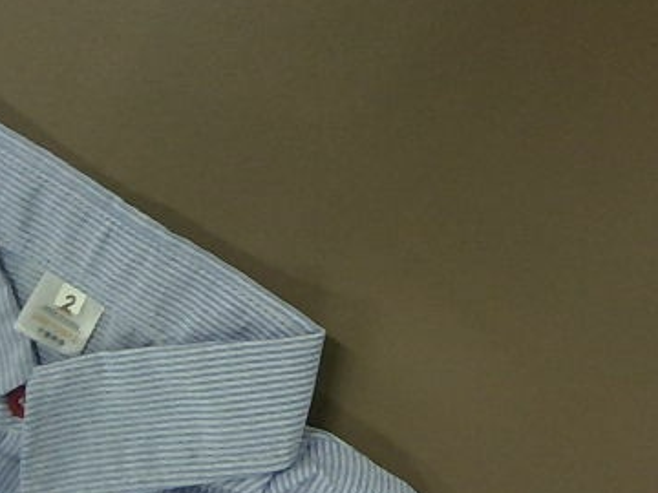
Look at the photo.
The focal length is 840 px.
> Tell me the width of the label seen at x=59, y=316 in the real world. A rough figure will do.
26 millimetres.
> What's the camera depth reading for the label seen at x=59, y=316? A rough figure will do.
304 millimetres.
